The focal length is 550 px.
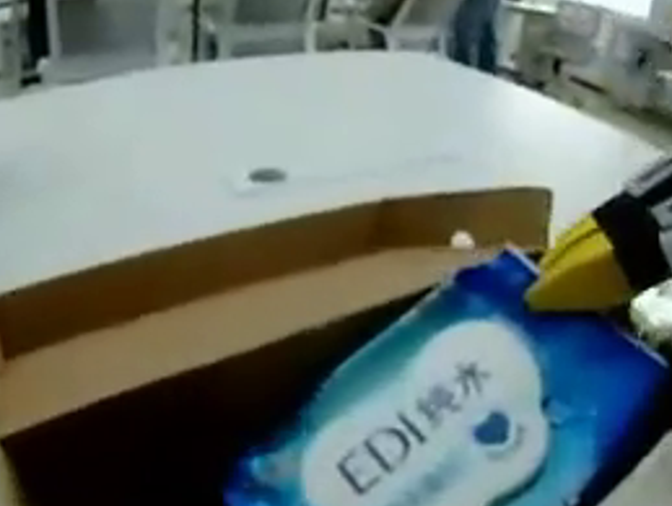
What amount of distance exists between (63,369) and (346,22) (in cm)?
311.7

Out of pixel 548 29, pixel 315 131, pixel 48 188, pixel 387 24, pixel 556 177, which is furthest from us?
pixel 548 29

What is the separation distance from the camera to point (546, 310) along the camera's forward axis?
0.750 feet

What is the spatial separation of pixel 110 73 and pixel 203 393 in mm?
2009

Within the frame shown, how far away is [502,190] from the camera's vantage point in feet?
1.121

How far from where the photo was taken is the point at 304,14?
2437mm

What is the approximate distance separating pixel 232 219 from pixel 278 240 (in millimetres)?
120

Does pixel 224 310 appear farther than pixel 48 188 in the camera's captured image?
No

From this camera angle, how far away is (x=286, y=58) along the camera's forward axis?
1099mm

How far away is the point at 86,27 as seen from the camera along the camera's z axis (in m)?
1.744

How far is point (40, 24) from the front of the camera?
2103 millimetres

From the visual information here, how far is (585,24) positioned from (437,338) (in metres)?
4.650

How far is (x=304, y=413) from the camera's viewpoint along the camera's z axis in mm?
227

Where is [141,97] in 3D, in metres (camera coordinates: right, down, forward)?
(-0.311, -0.256, 0.826)

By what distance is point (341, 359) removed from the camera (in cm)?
24.1

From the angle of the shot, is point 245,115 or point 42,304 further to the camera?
point 245,115

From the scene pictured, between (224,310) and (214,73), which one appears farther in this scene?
(214,73)

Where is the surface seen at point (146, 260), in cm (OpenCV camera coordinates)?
(-12.0, 0.4, 33.6)

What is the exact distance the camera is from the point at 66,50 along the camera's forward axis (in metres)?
1.756

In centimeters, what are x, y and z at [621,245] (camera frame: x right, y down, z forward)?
(11.4, -0.5, 19.9)

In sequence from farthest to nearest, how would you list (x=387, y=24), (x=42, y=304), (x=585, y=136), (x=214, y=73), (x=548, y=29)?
(x=548, y=29), (x=387, y=24), (x=214, y=73), (x=585, y=136), (x=42, y=304)

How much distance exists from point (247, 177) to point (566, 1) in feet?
14.717

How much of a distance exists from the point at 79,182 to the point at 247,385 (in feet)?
1.414
